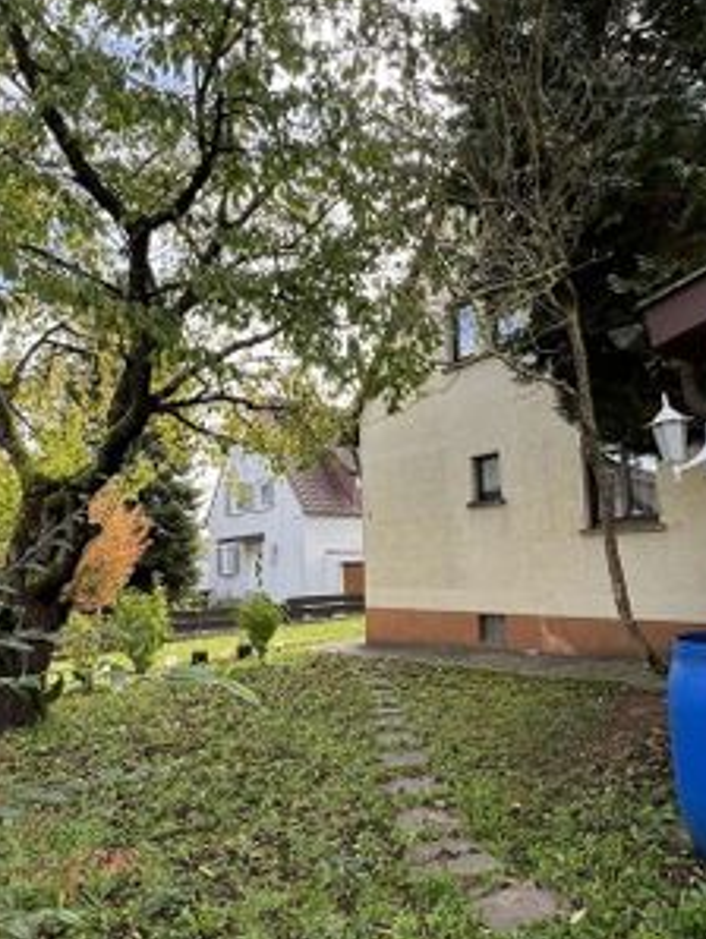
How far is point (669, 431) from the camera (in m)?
3.988
